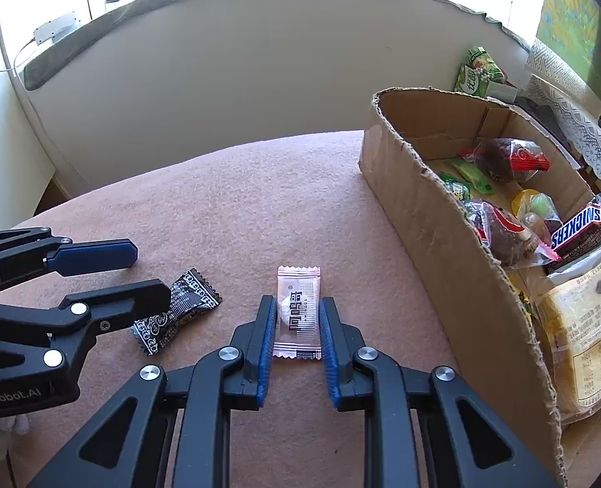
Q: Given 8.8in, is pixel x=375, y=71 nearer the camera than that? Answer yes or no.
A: No
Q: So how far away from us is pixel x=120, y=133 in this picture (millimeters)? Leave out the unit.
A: 457
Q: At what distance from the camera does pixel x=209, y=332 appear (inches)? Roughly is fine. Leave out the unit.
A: 5
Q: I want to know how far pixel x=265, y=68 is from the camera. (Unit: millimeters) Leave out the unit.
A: 459
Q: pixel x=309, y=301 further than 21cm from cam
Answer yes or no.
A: No
